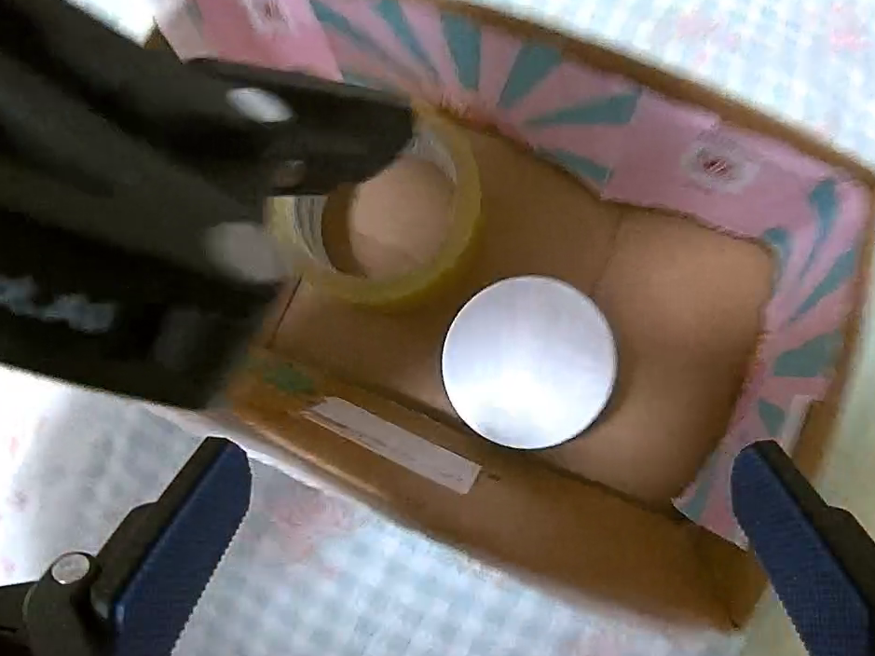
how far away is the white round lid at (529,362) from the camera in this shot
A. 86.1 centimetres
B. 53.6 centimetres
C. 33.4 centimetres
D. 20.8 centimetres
D. 20.8 centimetres
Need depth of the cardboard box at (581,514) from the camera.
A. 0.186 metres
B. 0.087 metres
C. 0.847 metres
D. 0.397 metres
A. 0.186 metres
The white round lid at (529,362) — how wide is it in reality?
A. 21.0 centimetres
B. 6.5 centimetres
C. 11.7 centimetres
B. 6.5 centimetres
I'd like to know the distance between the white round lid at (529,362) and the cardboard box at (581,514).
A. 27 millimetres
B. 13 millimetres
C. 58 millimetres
C. 58 millimetres
